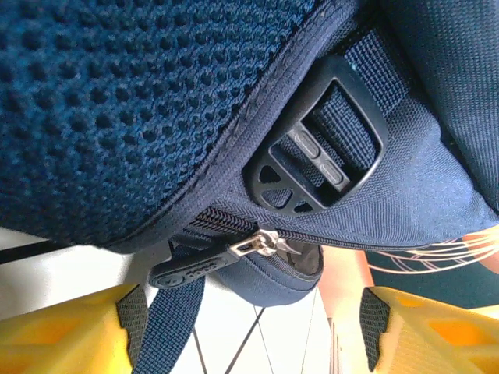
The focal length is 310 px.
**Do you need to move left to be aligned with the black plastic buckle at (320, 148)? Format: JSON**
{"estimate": false}

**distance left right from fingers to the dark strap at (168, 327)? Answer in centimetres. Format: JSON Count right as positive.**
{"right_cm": -3}

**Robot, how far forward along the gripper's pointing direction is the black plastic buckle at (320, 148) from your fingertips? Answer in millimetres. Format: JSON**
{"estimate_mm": 8}

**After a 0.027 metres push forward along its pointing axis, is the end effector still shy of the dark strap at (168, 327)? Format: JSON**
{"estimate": false}

